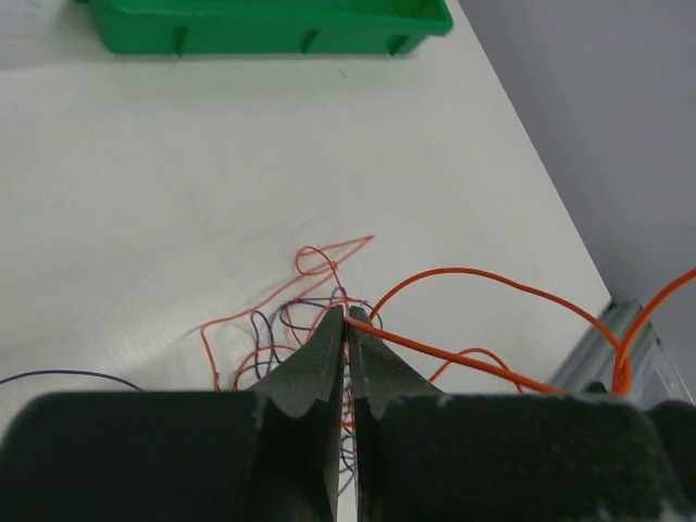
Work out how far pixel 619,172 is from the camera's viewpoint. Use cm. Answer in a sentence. The z-distance from the camera to pixel 619,172 is 61 cm.
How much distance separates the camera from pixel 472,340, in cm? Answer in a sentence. Pixel 472,340 is at a depth of 44 cm.
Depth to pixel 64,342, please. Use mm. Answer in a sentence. The camera is separated from pixel 64,342 by 260 mm.
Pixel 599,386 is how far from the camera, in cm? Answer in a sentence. Pixel 599,386 sits 53 cm from the camera.
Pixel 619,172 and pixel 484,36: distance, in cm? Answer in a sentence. Pixel 484,36 lies at a distance from pixel 619,172 of about 30 cm.
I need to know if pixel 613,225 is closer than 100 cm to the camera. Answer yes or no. yes
